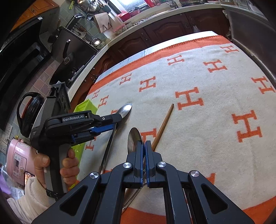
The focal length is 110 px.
**Question:** depth from camera for the single wooden chopstick located at (164,125)
**Answer:** 0.173 metres.

**Question:** depth from camera for the spot at (67,188)
**Answer:** 0.114 metres.

**Question:** depth from camera for the spot at (217,114)
**Answer:** 0.132 metres.

